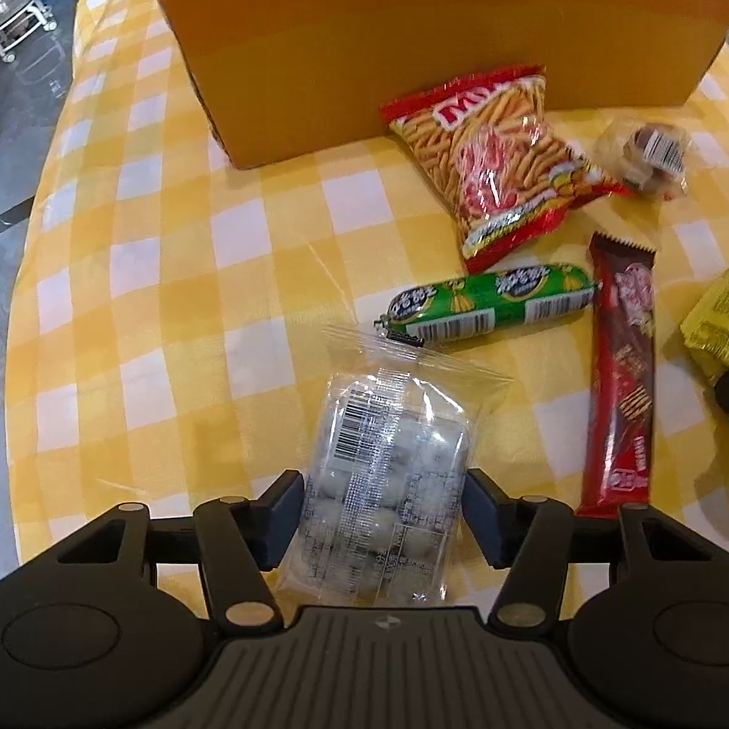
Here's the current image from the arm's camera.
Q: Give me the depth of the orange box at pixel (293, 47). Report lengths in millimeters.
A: 150 mm.
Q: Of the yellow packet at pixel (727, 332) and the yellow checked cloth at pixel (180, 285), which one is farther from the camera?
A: The yellow checked cloth.
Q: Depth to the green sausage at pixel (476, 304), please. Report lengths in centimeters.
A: 16.9 cm.
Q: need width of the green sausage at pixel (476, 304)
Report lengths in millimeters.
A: 22 mm.
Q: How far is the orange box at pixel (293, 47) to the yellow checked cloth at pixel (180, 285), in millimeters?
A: 117 mm.
